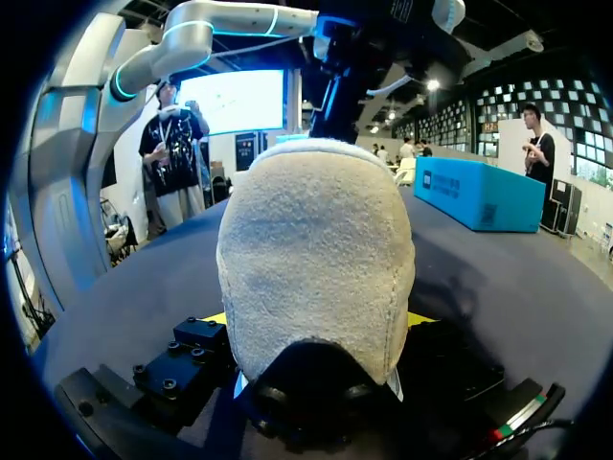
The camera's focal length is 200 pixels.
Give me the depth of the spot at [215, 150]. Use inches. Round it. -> 138 inches
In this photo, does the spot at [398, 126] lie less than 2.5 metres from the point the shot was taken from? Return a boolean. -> false
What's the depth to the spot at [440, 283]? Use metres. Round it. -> 0.19 metres
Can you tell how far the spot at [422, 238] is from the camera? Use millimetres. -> 299 millimetres
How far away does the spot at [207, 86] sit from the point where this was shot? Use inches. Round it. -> 51 inches
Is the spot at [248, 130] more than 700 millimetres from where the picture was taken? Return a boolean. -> true
